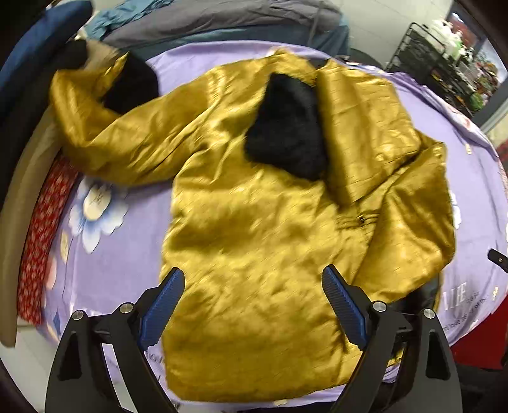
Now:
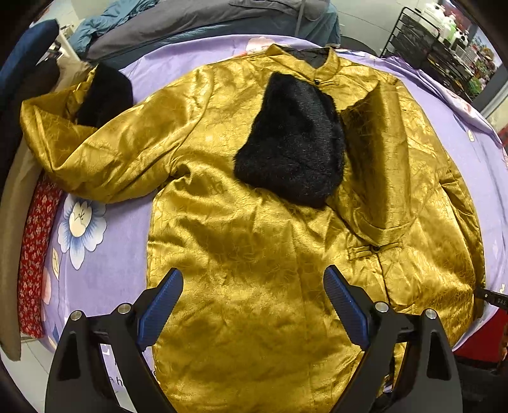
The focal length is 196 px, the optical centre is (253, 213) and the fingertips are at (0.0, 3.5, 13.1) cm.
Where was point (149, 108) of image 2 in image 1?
[176, 97]
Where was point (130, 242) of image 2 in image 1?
[152, 225]
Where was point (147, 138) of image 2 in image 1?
[174, 123]
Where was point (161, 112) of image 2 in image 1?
[188, 102]
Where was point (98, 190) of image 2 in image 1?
[124, 171]
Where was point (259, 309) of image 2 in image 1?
[255, 277]
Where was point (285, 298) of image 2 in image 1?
[280, 265]
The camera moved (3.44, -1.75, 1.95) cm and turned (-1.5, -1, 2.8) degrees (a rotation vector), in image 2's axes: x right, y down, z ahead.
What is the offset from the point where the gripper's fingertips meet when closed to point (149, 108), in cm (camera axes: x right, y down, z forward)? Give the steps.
Match in image 1: (176, 97)
Lens distortion: too large to triangulate
Depth by eye ≈ 19.3 cm
Right of the camera ≈ -12.9 cm
Down from the camera ≈ -13.1 cm
From the fingertips = (right, down, depth) - fingertips = (-12.9, -13.1, 19.3) - (0.0, 3.5, 13.1) = (-12.9, -16.6, 6.2) cm
Would closing now pinch that exact spot? no
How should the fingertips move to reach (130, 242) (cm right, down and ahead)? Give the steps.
Match in image 1: (152, 225)
Lens distortion: too large to triangulate
Depth by eye ≈ 20.5 cm
Right of the camera ≈ -15.2 cm
Down from the camera ≈ 3.6 cm
From the fingertips = (right, down, depth) - fingertips = (-15.2, 3.6, 20.5) - (0.0, 3.5, 13.1) = (-15.2, 0.1, 7.4) cm
Would closing now pinch that exact spot? no
